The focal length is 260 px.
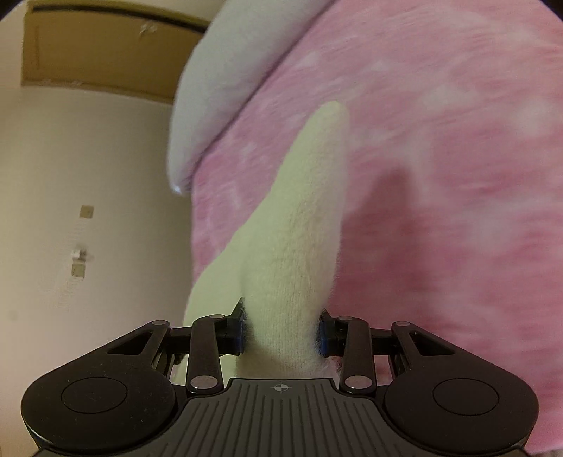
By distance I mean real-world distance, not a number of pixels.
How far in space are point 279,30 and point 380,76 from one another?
12.35 inches

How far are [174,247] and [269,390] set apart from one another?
1.69m

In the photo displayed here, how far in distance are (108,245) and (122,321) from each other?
1.494ft

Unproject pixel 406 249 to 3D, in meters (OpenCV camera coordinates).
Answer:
(0.137, 0.004, 0.266)

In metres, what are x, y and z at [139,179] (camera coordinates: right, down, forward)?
(-0.971, -0.452, 1.578)

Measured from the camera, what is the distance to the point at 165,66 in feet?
4.80

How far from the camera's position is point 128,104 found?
1.66 meters

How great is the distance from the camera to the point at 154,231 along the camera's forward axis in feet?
5.08

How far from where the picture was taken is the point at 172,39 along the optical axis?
4.099ft

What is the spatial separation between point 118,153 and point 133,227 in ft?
1.94

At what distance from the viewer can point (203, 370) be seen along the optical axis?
6.3cm

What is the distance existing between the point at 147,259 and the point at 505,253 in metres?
1.65

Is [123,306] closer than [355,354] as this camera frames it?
No

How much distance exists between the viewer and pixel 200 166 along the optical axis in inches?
32.81

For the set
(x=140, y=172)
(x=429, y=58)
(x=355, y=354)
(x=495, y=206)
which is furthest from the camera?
(x=140, y=172)

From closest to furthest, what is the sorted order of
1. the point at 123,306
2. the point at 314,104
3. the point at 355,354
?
the point at 355,354 → the point at 314,104 → the point at 123,306

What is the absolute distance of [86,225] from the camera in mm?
1266

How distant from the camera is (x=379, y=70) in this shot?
30.3cm

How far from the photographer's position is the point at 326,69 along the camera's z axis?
1.286 feet

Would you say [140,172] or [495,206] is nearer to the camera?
[495,206]

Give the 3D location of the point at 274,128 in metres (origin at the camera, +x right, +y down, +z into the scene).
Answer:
(-0.015, -0.247, 0.515)

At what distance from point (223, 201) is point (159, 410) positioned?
0.66 meters

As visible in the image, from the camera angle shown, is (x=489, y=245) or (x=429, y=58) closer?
(x=489, y=245)
